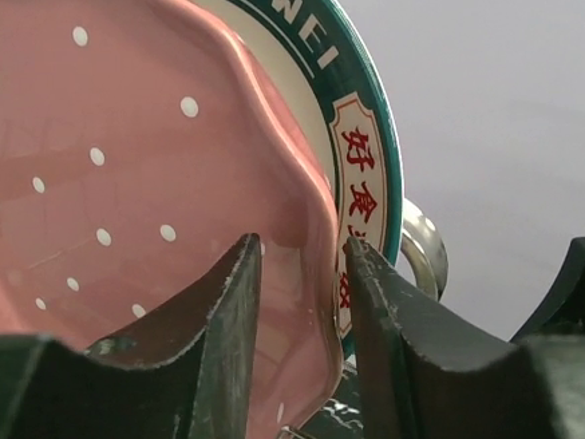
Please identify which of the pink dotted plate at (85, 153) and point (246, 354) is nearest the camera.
Point (246, 354).

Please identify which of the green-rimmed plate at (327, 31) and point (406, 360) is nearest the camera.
Point (406, 360).

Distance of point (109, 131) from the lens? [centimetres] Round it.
17 cm.

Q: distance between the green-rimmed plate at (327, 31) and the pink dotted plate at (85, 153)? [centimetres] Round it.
9 cm.

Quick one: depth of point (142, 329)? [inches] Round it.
3 in.

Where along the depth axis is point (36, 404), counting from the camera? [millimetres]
38 mm.

